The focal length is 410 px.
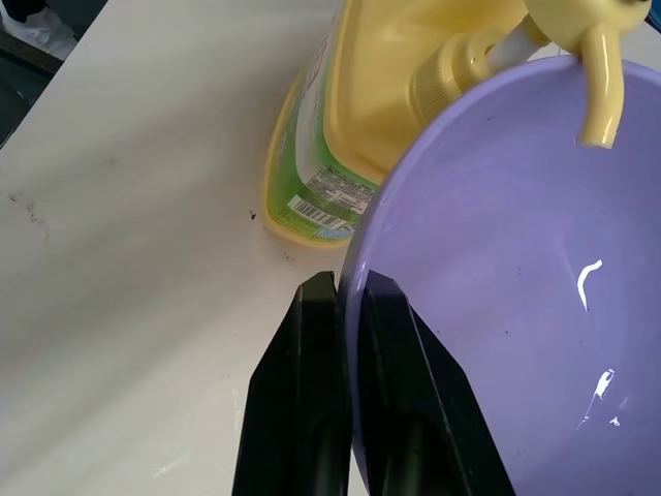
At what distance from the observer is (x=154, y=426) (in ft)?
0.760

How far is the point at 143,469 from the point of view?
22.6cm

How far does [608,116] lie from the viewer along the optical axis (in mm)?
81

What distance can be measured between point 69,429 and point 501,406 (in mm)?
219

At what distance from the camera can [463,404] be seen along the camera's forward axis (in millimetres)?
62

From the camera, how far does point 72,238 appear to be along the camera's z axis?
234mm

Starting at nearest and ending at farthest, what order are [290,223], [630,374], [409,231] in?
[409,231] < [630,374] < [290,223]

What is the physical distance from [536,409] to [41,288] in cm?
24.7

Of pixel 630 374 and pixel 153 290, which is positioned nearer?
pixel 630 374

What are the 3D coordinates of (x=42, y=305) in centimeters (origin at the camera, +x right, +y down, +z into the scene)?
(-15.7, 3.2, 22.4)

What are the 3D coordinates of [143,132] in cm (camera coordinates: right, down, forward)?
(-11.6, -7.3, 25.9)

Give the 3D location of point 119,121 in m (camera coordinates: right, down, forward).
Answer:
(-0.130, -0.080, 0.255)

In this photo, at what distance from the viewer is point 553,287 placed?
0.136 metres

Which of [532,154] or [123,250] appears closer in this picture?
[532,154]

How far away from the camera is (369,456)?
2.74 inches

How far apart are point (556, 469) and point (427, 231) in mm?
92

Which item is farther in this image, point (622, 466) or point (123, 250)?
point (123, 250)

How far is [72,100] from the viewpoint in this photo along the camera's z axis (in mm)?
248

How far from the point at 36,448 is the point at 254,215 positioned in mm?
176

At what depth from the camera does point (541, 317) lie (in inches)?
5.33

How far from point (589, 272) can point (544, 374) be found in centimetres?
3.8

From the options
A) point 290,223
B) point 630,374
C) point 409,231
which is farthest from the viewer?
point 290,223

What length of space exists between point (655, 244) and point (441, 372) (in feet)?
0.383
